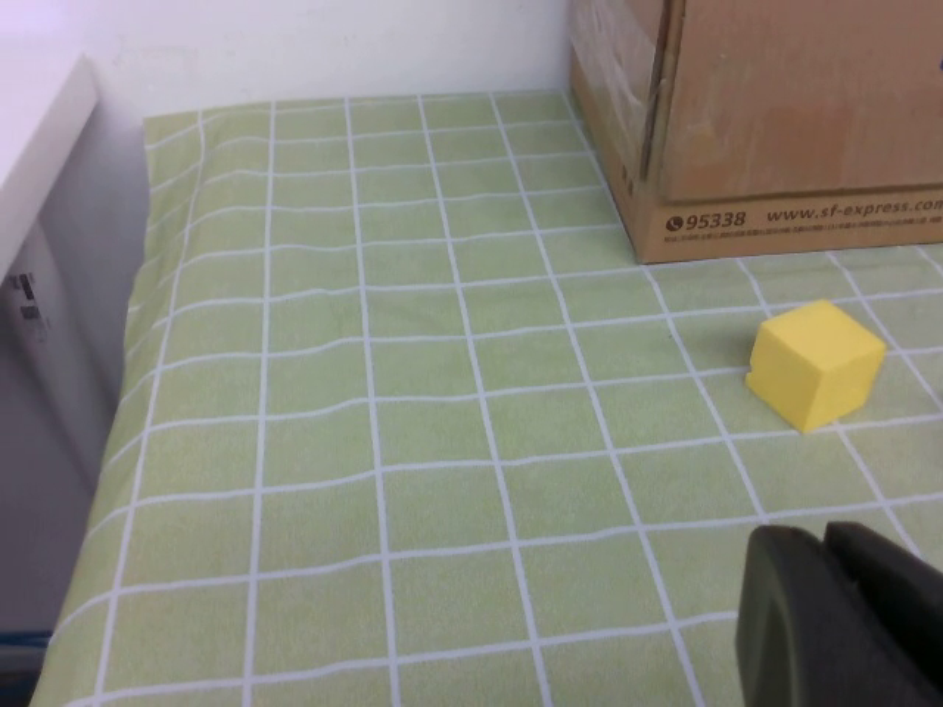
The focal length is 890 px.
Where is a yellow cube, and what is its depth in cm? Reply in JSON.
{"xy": [814, 361], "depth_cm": 35.8}
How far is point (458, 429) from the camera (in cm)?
38.2
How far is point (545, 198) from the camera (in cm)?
52.1
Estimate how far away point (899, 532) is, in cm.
34.0
